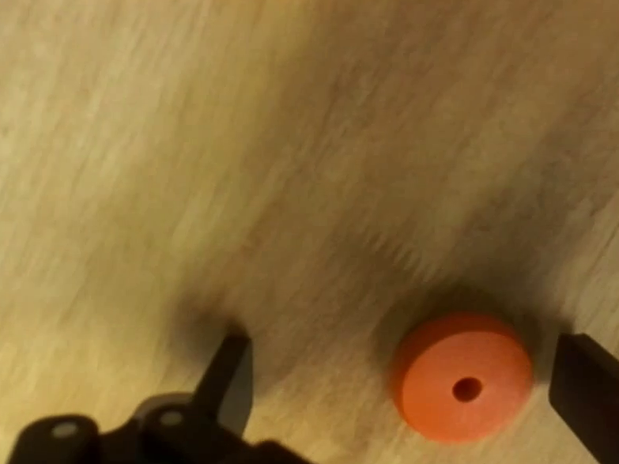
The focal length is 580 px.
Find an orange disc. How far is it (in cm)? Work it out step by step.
Position in the image: (461, 364)
Edges: (397, 408), (522, 346)
Apparent size = √((522 − 397)² + (408 − 346)²) = 140 px
True size ≈ 3.5 cm
Distance from the camera = focal length × true size ÷ apparent size = 580 × 3.5 ÷ 140 = 14.5 cm
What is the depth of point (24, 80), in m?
0.125
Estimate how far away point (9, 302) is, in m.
0.144
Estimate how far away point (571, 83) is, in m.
0.132
